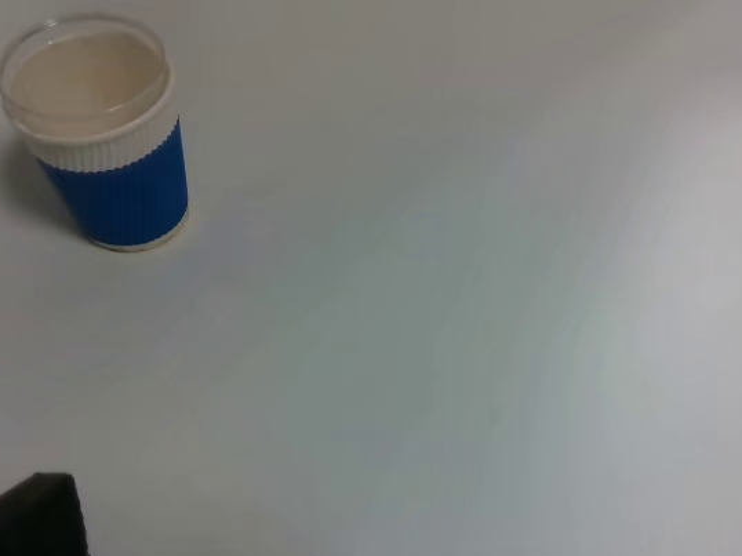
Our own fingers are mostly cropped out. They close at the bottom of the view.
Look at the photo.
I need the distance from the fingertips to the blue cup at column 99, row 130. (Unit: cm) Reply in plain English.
Around 30.5 cm, I'd say.
